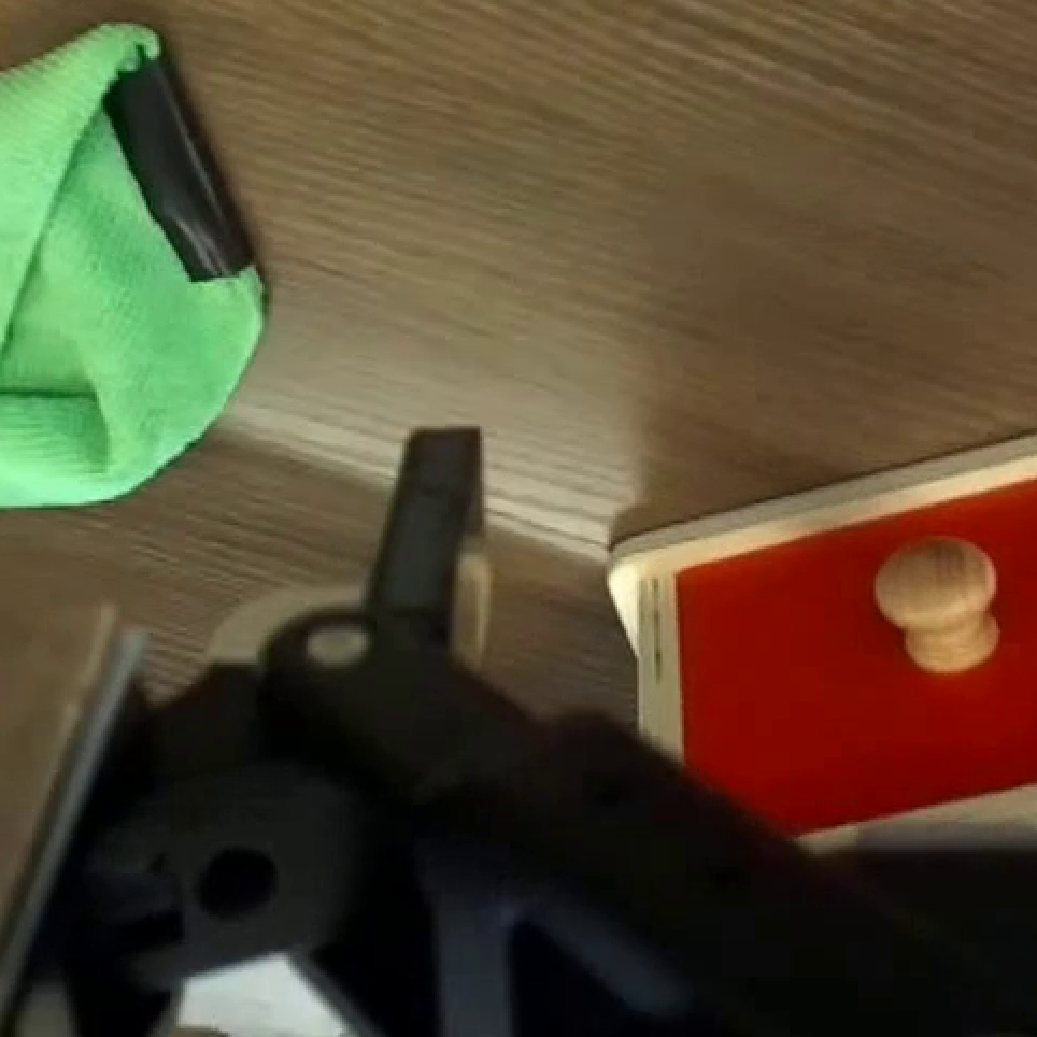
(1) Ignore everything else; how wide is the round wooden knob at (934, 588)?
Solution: 2.1cm
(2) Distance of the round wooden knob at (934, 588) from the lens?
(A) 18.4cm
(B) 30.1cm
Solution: B
